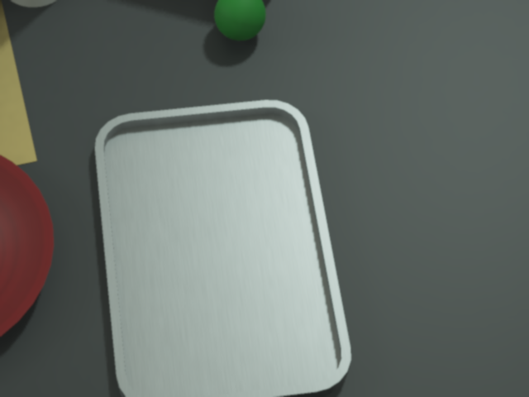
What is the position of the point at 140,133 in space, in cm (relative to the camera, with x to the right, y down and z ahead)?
(-9.9, -5.2, 113.1)

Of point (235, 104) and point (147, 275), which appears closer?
point (147, 275)

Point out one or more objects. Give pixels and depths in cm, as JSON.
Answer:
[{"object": "tray", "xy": [219, 255], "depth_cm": 107.4}]

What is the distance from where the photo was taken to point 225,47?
118.3 cm

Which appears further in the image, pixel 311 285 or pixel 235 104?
pixel 235 104

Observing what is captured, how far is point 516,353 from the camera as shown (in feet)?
3.415

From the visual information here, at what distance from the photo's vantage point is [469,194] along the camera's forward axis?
1113mm

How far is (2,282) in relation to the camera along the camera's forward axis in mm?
1051

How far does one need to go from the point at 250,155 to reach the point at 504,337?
0.805 feet

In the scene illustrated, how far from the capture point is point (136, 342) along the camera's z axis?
1.034 meters

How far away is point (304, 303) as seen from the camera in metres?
1.055

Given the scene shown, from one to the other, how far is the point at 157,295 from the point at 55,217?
4.19 inches

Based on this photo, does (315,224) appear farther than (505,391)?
Yes

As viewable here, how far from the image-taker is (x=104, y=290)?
41.69 inches

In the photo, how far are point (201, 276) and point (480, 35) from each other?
33.0 centimetres

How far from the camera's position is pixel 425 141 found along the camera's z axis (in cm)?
113.8

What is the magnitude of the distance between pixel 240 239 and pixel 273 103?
12.4cm

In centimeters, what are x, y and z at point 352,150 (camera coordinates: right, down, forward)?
(7.0, -3.9, 113.2)
